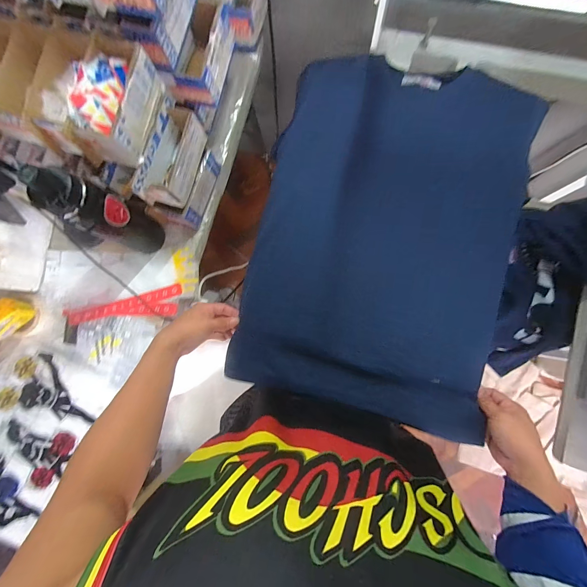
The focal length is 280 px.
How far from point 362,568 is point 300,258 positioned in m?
0.398

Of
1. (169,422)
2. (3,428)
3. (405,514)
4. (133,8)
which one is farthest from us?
(169,422)

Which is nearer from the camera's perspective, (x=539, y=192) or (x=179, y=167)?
(x=179, y=167)

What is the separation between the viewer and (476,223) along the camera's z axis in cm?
47.4

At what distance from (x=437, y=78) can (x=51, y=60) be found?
642 mm

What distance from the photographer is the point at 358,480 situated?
253 mm

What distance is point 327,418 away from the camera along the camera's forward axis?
1.541ft

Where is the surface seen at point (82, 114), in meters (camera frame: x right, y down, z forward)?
(-0.319, -0.272, 0.423)

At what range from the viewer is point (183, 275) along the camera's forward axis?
2.050ft

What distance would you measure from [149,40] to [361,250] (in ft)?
1.628

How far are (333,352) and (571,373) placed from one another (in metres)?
0.388

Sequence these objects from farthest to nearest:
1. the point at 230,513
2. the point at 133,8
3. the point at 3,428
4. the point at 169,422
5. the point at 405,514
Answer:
1. the point at 169,422
2. the point at 3,428
3. the point at 133,8
4. the point at 405,514
5. the point at 230,513

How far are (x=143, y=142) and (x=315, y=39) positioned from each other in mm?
561

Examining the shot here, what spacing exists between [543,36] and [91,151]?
39.93 inches

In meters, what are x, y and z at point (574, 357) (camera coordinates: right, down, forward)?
(0.463, 0.106, 0.460)

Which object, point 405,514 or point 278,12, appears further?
point 278,12

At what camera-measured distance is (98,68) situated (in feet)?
1.422

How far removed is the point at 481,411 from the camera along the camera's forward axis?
1.459 ft

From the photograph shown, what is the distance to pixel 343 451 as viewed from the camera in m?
0.291

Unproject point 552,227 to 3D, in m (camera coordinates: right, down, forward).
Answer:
(0.421, -0.107, 0.454)

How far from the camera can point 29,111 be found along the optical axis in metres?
0.433

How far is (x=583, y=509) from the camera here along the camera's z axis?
1226mm

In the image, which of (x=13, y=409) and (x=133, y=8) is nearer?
(x=133, y=8)
